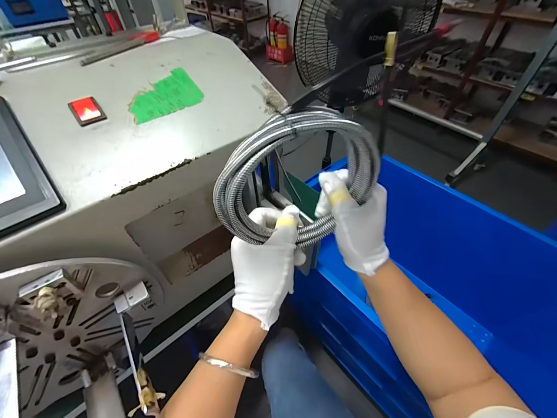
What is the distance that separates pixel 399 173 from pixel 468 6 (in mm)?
1456

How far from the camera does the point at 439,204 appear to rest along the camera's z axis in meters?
0.939

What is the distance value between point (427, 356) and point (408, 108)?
1.966m

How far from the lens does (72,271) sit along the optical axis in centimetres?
22.4

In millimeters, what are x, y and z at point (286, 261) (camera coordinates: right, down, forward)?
(8, 51, 238)

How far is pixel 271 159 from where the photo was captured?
372mm

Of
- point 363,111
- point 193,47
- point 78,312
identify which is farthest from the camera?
point 363,111

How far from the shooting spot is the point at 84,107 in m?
0.258

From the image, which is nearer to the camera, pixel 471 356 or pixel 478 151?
pixel 471 356

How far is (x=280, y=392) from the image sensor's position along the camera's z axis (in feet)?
1.763

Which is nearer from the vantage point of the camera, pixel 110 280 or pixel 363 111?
pixel 110 280

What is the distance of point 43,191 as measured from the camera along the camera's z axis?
21.6 centimetres

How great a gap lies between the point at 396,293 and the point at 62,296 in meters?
0.322

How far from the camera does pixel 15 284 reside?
0.656ft

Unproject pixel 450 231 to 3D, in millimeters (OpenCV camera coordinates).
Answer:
(648, 85, 930)

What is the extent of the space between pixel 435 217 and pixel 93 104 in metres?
1.087

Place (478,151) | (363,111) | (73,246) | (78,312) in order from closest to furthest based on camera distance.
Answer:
(73,246)
(78,312)
(478,151)
(363,111)

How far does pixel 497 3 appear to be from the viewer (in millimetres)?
1481

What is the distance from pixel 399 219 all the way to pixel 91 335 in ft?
3.809

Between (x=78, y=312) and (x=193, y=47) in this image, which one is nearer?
(x=78, y=312)

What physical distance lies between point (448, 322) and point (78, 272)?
1.321 feet

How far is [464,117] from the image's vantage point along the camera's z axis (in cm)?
185.1

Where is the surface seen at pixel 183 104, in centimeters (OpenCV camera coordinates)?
(-11.2, -12.3, 29.3)
